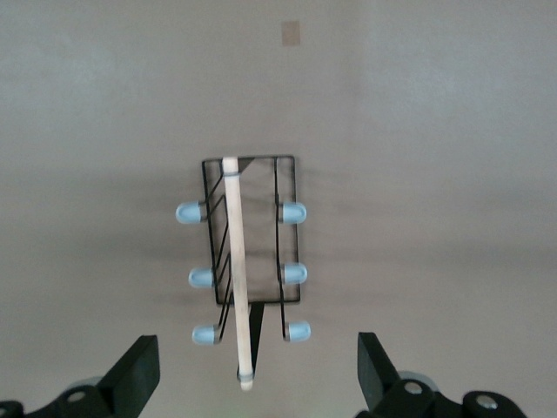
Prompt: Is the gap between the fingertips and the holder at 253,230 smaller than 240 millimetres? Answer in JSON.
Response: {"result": false}

